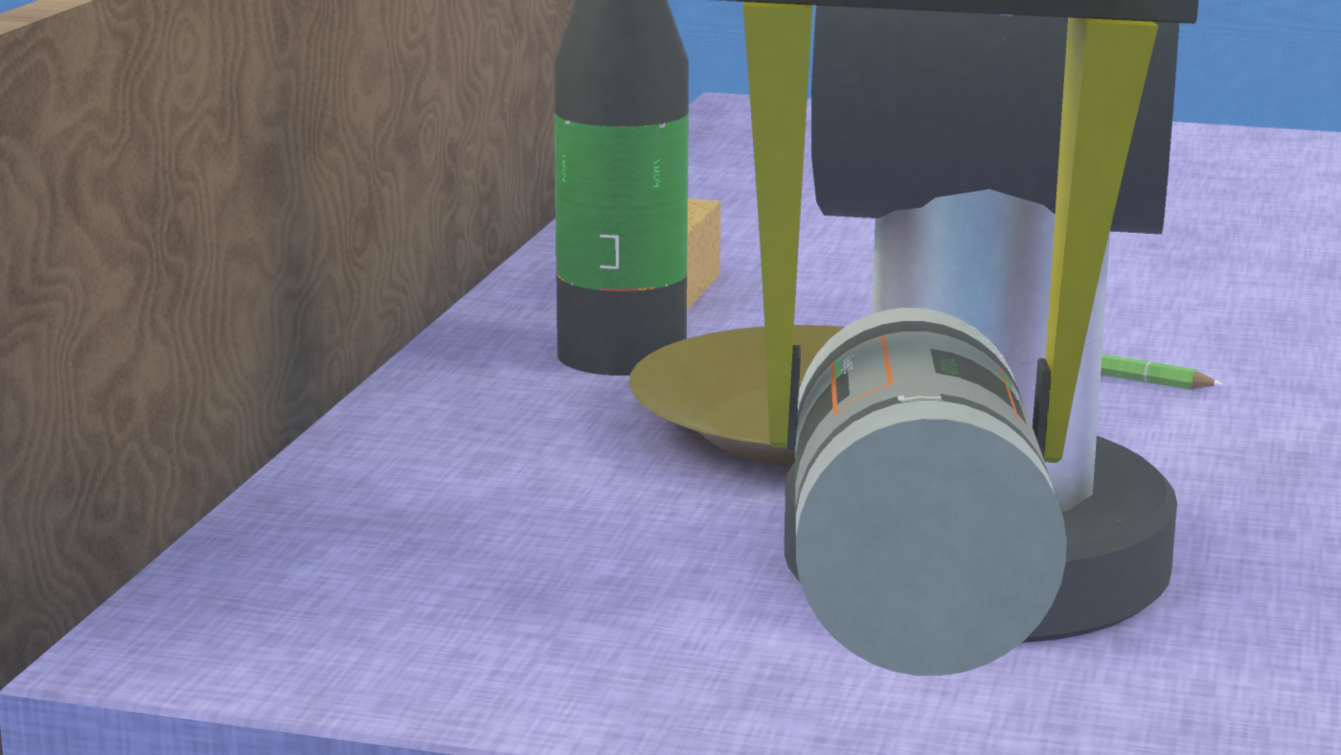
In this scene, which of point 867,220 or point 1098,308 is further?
point 867,220

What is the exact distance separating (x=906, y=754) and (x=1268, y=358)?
0.440 m

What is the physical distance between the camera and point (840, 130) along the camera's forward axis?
81.1 cm

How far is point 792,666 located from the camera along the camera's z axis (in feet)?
2.708

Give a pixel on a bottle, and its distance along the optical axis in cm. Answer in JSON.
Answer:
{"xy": [922, 496], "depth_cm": 50.5}

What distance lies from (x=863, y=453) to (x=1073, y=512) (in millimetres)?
376

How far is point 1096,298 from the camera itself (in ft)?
2.786

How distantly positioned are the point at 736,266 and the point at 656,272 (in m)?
0.181

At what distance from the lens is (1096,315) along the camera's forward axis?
85.2 cm

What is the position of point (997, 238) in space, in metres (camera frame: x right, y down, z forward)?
(0.110, -0.047, 0.823)

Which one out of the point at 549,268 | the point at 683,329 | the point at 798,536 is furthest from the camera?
the point at 549,268

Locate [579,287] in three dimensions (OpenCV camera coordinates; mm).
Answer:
(-41, -40, 1100)

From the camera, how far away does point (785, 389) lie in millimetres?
572

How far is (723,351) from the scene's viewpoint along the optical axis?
3.580 ft

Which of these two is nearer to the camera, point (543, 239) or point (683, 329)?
point (683, 329)

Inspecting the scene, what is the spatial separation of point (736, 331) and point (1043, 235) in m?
0.296

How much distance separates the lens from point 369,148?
123.2cm

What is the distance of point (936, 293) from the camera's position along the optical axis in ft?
2.743
